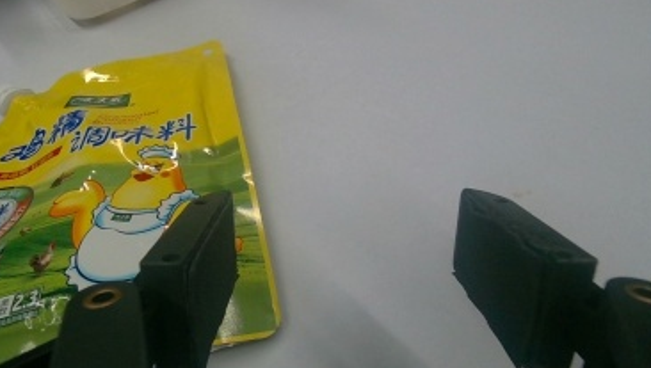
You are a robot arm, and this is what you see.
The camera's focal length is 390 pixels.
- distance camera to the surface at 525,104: 20.3 centimeters
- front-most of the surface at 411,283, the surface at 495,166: the surface at 411,283
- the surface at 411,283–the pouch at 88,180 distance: 13.9 centimeters
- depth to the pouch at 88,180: 16.0 centimeters
